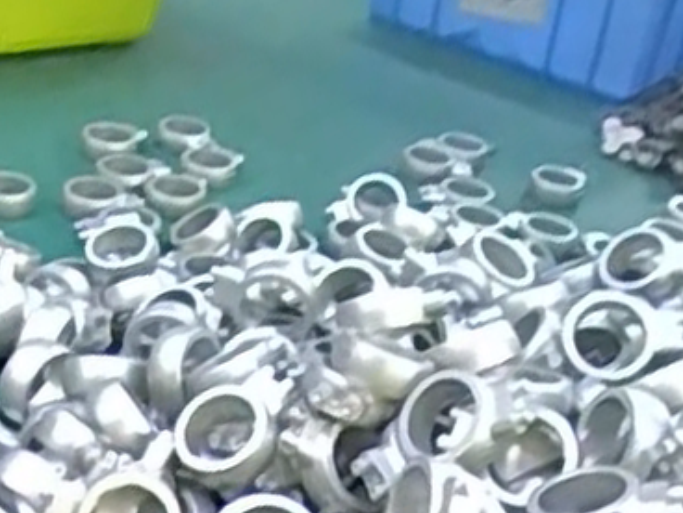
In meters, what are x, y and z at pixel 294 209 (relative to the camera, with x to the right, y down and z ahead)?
(-0.019, -0.019, 0.513)

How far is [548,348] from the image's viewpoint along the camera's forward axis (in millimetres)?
358

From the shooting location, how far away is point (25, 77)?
651mm

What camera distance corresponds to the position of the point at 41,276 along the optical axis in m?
0.423

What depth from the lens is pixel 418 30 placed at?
81.7 centimetres

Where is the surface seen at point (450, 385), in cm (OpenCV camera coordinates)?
(2.7, 3.3, 32.0)

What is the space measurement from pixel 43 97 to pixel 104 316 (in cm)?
25.9

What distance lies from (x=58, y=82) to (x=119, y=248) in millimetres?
238

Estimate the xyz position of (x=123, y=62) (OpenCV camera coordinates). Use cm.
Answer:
(-12.1, -10.7, 68.8)

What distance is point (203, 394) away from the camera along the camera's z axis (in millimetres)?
324

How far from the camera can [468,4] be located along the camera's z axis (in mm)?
784

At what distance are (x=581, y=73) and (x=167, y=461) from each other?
50.2 cm

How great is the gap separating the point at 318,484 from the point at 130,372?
70mm

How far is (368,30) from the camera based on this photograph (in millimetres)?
796

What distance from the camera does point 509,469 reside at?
1.032 ft

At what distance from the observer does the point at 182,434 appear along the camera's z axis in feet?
1.052

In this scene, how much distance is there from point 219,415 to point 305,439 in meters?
0.027

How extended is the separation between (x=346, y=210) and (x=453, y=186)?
0.068 metres
